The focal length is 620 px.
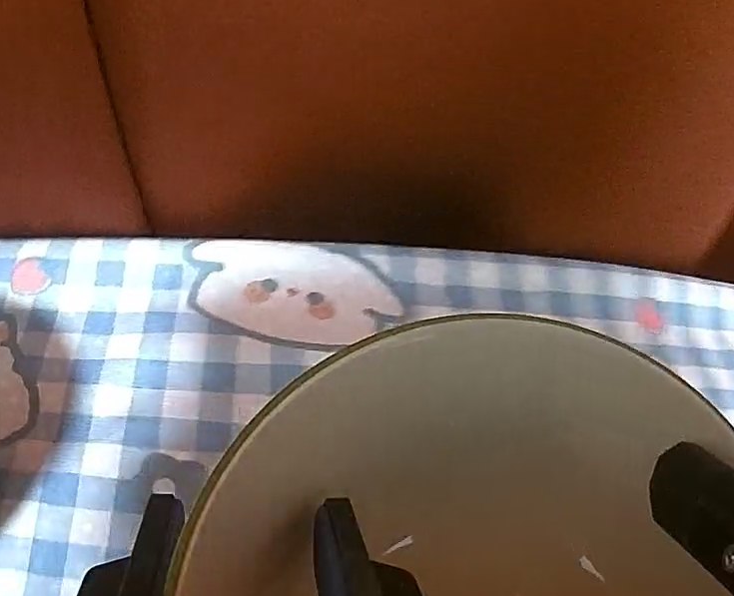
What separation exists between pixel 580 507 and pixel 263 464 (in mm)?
79

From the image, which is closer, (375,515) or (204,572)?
(204,572)

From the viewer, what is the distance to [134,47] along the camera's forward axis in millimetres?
218

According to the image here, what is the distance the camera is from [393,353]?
0.406 feet

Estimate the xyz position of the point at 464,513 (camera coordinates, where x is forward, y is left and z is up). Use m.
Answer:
(0.137, -0.024, -0.049)

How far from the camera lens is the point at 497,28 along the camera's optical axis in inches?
9.22

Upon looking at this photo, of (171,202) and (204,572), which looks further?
(171,202)

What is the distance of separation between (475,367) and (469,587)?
5.5 centimetres

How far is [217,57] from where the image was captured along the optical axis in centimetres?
23.0

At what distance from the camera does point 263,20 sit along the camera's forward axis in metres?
0.22

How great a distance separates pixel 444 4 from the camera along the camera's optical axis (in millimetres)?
223

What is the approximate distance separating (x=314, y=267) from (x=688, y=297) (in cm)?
22.8

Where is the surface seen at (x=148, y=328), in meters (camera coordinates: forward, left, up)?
(0.266, 0.099, -0.013)

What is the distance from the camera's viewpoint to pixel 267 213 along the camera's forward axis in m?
0.31

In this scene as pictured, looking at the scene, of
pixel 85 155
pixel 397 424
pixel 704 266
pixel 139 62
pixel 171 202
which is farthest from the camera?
pixel 704 266

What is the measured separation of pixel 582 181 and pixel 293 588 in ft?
0.86

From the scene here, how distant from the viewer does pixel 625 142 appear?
288mm
